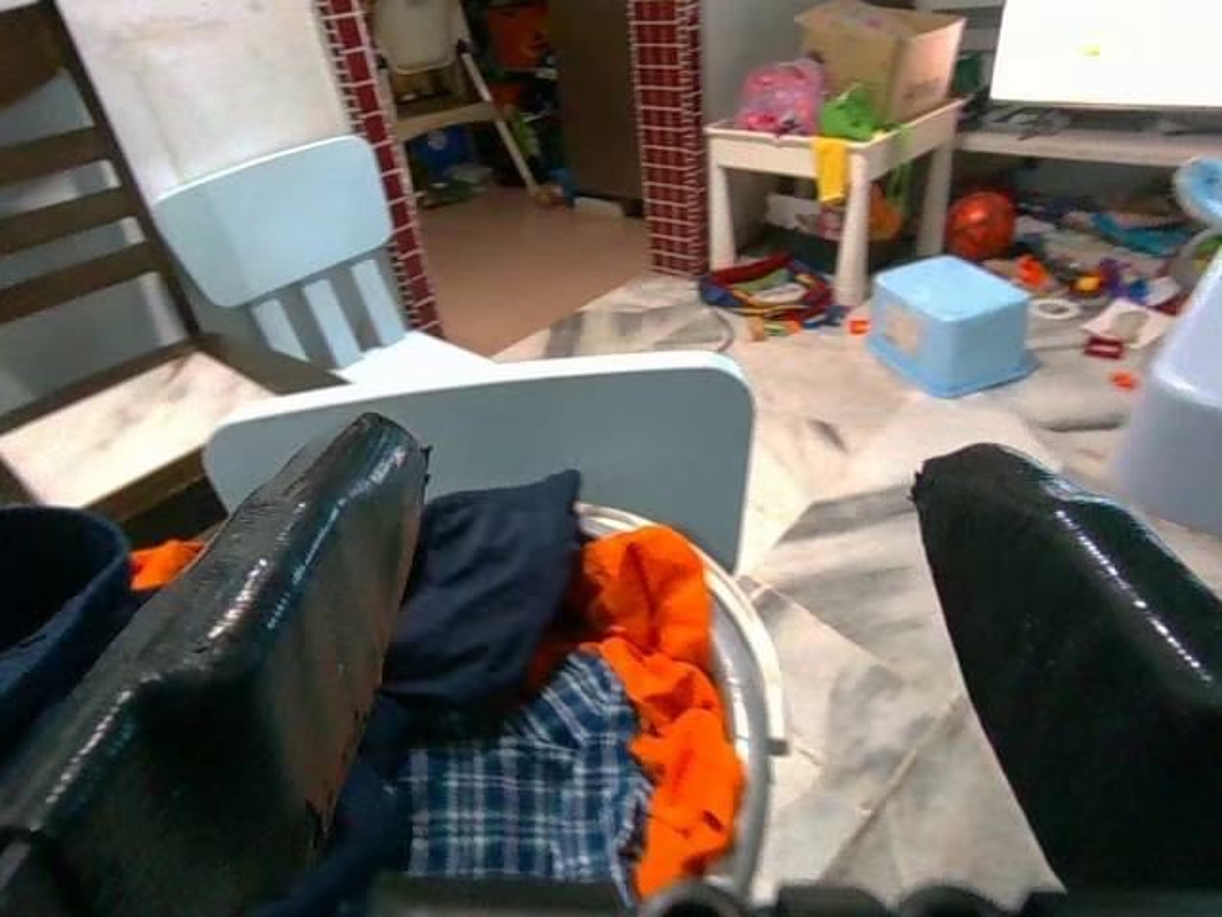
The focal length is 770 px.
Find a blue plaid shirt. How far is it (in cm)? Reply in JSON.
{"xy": [541, 801], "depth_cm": 35.7}
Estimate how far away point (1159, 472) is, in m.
0.256
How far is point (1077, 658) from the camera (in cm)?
6.9
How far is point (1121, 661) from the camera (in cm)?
6.4
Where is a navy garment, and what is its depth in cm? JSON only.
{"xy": [52, 644], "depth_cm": 26.1}
